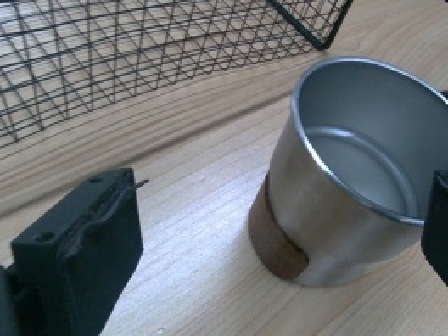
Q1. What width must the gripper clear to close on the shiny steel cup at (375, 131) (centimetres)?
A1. 6.3

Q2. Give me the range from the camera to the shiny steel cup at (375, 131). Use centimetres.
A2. 18.0

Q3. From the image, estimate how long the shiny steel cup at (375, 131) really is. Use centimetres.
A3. 10.7

